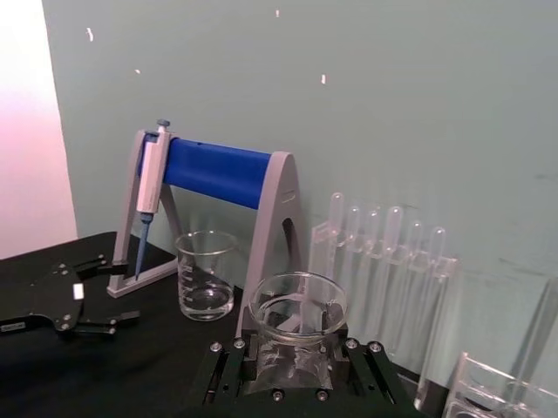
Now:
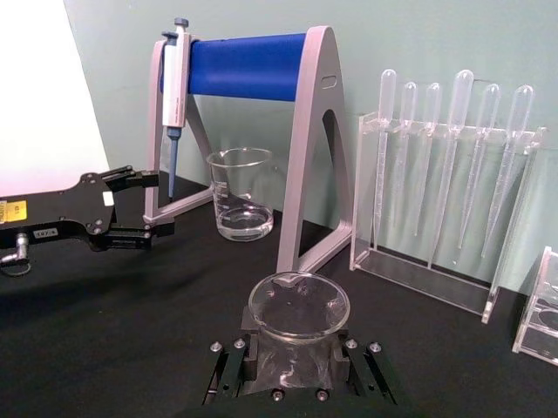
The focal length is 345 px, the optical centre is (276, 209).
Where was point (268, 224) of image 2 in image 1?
[229, 303]
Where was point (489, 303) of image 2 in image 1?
[417, 400]
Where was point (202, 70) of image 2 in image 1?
[178, 165]
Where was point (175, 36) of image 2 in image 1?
[157, 134]
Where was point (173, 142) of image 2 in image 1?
[144, 225]
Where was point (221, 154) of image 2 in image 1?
[190, 235]
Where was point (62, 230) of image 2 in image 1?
[29, 322]
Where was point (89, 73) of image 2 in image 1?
[68, 132]
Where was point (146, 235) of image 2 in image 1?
[112, 331]
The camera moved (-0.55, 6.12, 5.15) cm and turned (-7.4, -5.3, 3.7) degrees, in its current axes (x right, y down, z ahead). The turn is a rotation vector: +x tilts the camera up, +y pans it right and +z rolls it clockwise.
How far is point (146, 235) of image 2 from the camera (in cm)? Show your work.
Same point in image 1: (112, 331)
Lens distortion: small
Corrected for the turn = (112, 331) rotated by (7.4, 5.3, -3.7) degrees = (161, 288)
Parallax in y = 288 - 235 = 53 px
Pixels from centre = 288 - 209 = 79 px
Depth = (focal length * move down - pixels from centre * move ahead) / parallax = (345 * 6.12 - 79 * 5.15) / 53 = (2111.4 - 406.85) / 53 = 1704.55 / 53 = 32.2 cm
